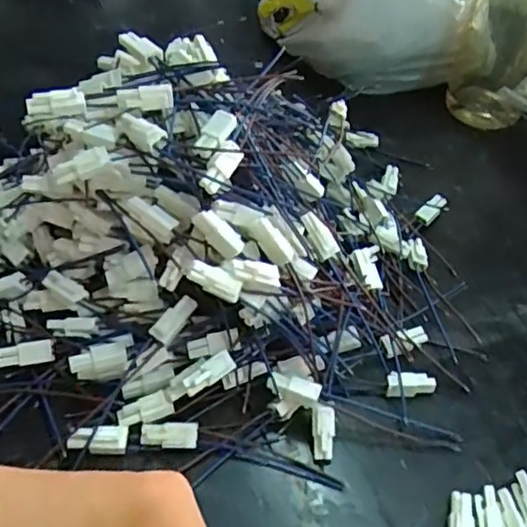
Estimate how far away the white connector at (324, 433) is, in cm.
28.1
